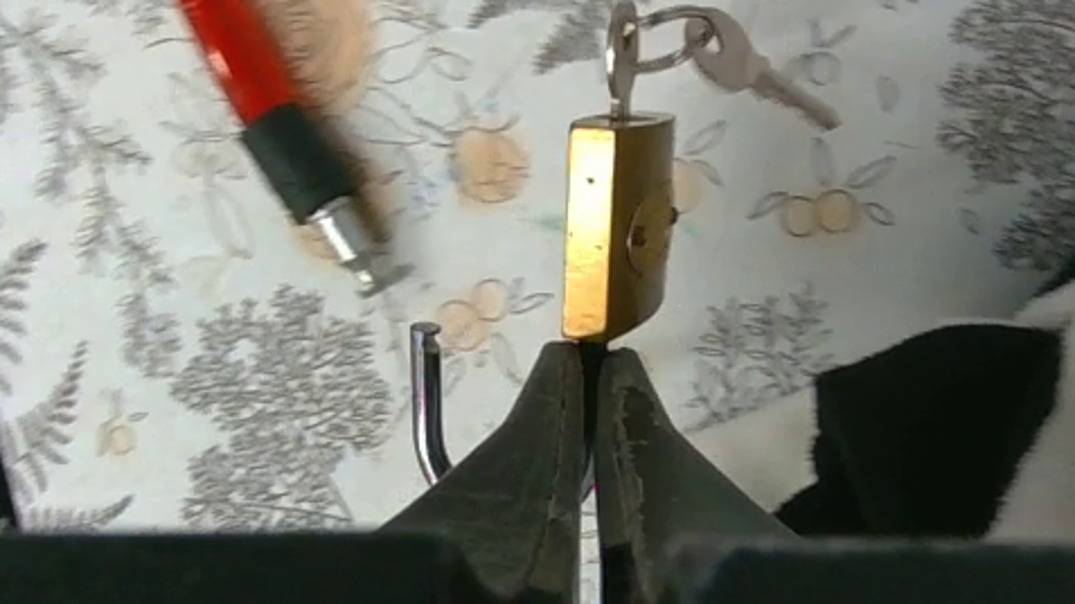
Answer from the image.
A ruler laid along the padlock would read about 3.3 cm.
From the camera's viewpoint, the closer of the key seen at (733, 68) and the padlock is the padlock.
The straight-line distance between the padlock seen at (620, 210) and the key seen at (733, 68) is 8.8 cm.
